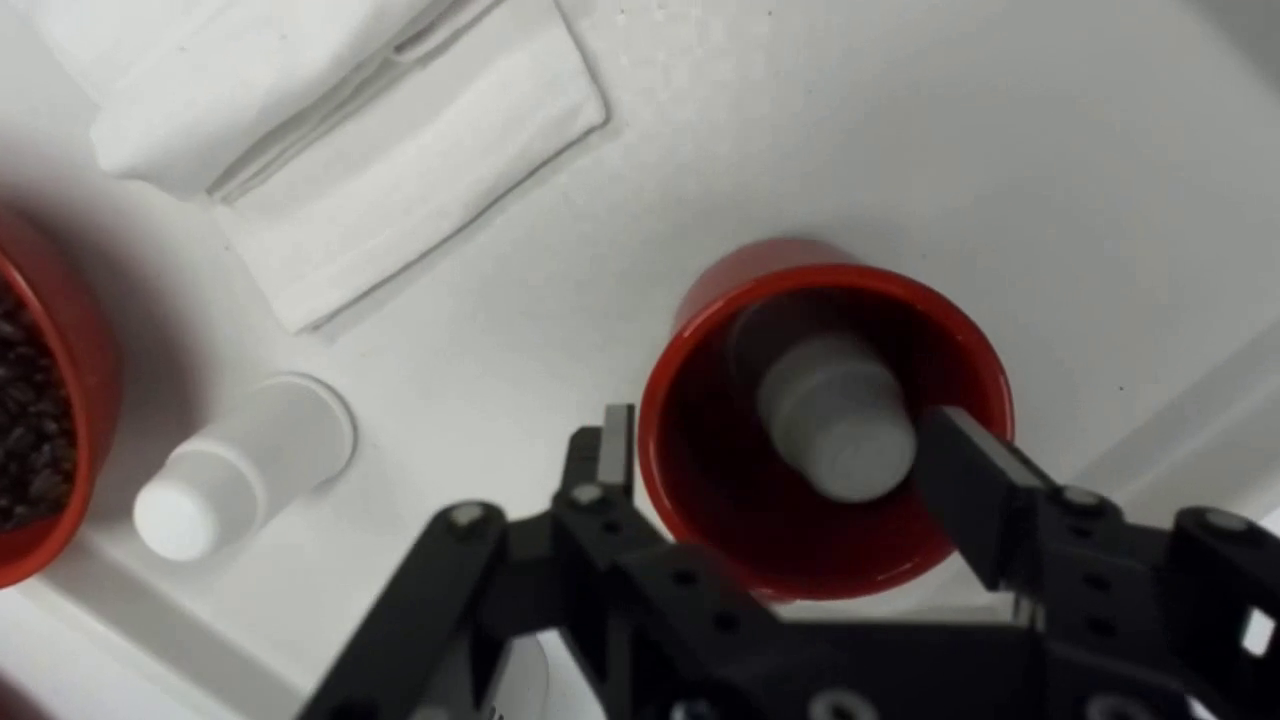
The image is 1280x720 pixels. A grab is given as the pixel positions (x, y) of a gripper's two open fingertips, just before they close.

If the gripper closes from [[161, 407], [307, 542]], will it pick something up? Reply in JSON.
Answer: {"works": true}

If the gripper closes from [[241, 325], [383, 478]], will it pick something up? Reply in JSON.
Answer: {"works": false, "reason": "misses"}

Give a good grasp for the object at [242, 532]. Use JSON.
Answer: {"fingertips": [[139, 403], [338, 536]]}

